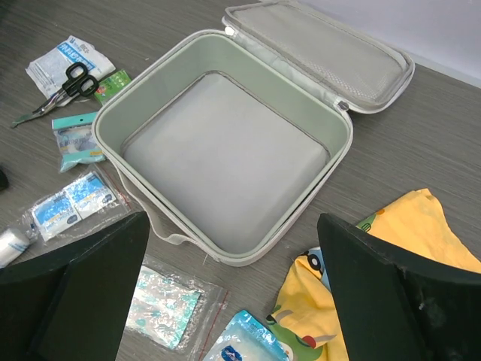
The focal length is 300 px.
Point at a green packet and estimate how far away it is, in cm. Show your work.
Pixel: (110, 86)
Edge pixels: (96, 98), (125, 73)
Span in the image = √((125 − 96)² + (98 − 73)²) = 38 px
Physical span ≈ 5.9 cm
Distance = focal length × physical span / span in the image = 300 × 5.9 / 38 = 46.6 cm
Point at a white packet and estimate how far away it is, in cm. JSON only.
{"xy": [46, 71], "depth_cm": 45.7}
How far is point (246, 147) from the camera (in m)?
0.420
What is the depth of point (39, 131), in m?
0.438
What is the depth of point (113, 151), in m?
0.339
